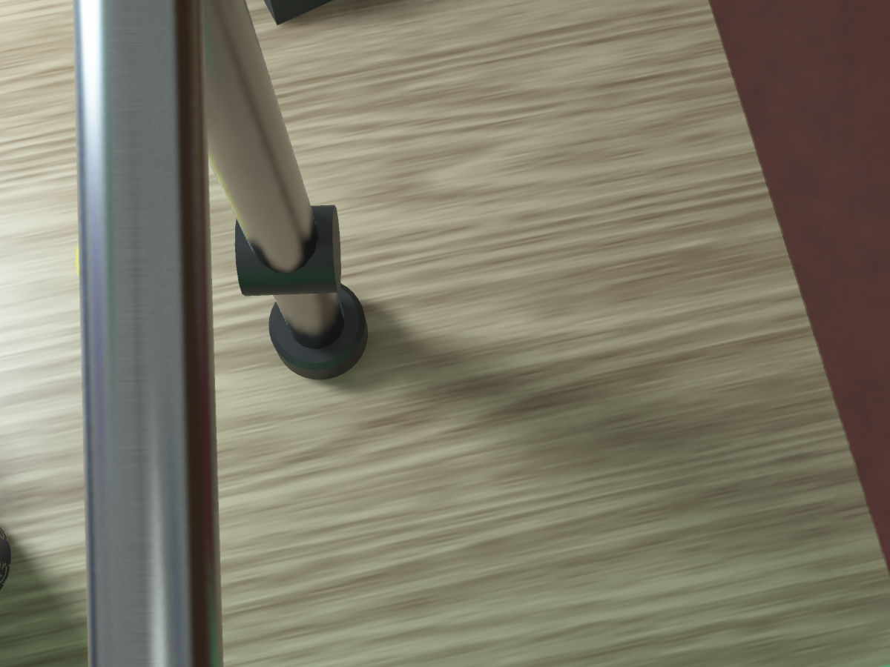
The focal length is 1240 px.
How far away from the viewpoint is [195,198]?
37.8 cm

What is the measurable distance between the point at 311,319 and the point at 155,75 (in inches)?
17.64

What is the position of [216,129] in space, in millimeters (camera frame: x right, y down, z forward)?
(-99, -89, 537)

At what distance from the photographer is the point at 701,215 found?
0.941 m

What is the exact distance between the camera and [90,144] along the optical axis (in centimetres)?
37.2

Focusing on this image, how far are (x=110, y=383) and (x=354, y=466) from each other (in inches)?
20.86

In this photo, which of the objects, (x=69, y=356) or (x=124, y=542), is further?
(x=69, y=356)

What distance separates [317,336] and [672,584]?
0.985 ft

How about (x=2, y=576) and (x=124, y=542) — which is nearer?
(x=124, y=542)

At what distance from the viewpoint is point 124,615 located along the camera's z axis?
360mm

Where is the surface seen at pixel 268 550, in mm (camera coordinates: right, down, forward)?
(-124, 153, 871)

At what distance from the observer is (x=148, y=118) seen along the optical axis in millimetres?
370

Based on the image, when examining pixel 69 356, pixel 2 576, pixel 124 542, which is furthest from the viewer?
pixel 69 356

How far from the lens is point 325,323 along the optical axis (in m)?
0.835

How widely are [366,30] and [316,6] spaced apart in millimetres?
45

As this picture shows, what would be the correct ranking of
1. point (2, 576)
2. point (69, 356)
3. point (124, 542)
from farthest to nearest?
point (69, 356) → point (2, 576) → point (124, 542)

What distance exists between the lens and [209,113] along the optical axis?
0.522 metres

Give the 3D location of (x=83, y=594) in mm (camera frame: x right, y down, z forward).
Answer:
(-252, 182, 864)

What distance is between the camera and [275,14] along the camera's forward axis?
3.211ft

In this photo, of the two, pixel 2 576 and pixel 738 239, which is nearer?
pixel 2 576

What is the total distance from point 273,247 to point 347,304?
20.6 cm

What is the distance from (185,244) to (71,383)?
574mm

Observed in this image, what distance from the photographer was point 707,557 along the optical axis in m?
0.865
